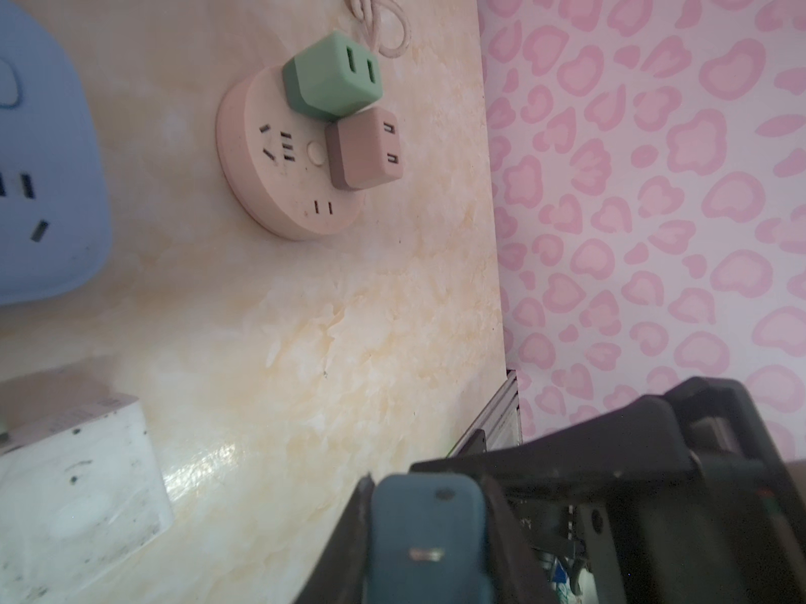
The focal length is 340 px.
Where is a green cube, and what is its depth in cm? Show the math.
Pixel: (331, 77)
Endpoints: (288, 104), (374, 55)
Apparent size = sqrt((374 - 288)**2 + (104 - 55)**2) = 99 px
Physical size ~ 5.9 cm
Depth = focal length * physical size / apparent size = 340 * 5.9 / 99 = 20.3 cm
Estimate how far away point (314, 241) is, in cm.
26.3
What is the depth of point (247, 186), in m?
0.200
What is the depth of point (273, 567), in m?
0.224
